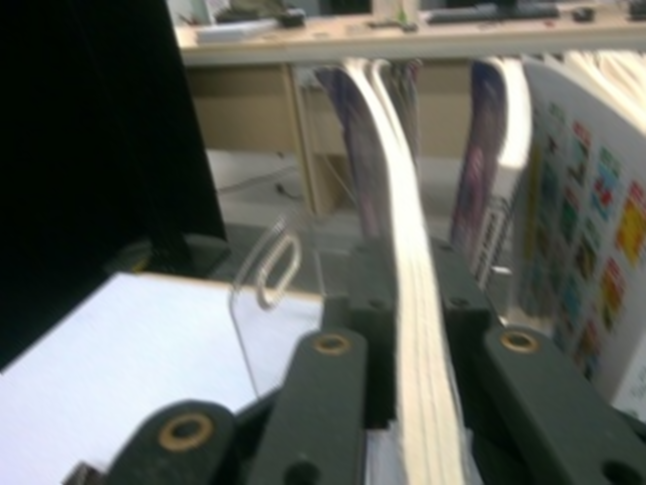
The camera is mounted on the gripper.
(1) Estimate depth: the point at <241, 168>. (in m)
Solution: Looks like 2.54 m.
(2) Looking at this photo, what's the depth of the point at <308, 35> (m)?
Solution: It's about 1.60 m away.
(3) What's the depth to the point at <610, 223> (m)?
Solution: Depth: 0.18 m.
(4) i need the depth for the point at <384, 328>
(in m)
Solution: Somewhere near 0.08 m.
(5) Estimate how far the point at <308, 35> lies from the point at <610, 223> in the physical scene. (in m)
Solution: ~1.62 m
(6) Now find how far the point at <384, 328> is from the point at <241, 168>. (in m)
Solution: approx 2.54 m
